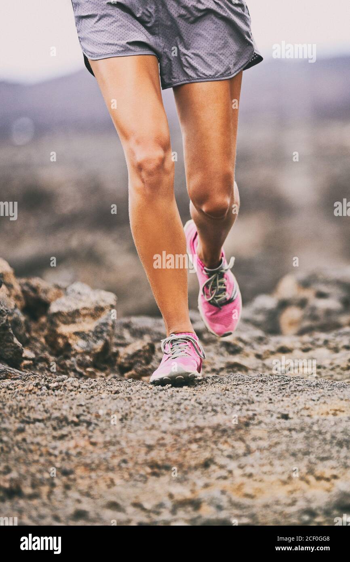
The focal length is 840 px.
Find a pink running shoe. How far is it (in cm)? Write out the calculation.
Pixel: (214, 290)
Edges: (191, 220), (229, 335)
Span in pixels = sqrt((229 - 191)**2 + (335 - 220)**2) = 121 px
True span ~ 26.0 cm
Distance = focal length * true span / span in pixels = 840 * 26.0 / 121 = 180.5 cm
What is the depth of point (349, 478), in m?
1.223
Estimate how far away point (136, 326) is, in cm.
215.5
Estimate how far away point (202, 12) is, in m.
1.505
